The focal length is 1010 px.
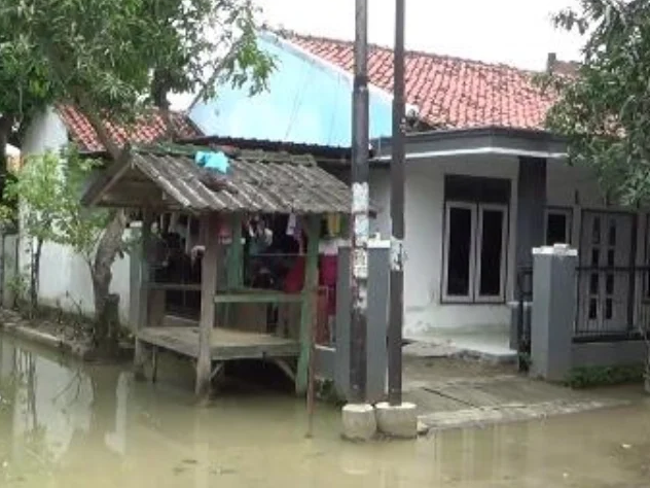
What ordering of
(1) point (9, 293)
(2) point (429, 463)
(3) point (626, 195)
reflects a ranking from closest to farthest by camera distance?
(2) point (429, 463) → (3) point (626, 195) → (1) point (9, 293)

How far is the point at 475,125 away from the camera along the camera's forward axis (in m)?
14.6

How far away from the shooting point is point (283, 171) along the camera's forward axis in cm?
1096

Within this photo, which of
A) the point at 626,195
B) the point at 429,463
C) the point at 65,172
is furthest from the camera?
the point at 65,172

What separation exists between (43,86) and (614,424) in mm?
7976

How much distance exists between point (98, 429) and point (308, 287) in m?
2.74

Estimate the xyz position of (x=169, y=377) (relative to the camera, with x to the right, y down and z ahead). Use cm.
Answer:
(-195, 166, 1251)

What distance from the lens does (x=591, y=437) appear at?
31.5ft

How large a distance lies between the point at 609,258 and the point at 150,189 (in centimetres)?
822

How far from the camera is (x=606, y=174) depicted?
35.5 feet

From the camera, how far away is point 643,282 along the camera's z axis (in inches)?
568

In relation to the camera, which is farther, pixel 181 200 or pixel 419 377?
pixel 419 377

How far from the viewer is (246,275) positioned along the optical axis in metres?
14.5

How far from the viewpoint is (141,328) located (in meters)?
12.3

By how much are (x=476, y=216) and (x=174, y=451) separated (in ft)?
25.7

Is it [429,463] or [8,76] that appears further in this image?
[8,76]

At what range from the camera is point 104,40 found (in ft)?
35.1

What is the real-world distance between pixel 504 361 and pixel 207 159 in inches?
187

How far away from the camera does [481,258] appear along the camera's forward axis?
50.4 feet

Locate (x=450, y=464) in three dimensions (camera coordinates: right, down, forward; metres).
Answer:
(1.04, 1.82, 8.38)

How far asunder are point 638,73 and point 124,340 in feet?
30.5

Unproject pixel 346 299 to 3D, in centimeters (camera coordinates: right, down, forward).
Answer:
(21, 57, 1038)

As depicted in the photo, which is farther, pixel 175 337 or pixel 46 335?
pixel 46 335
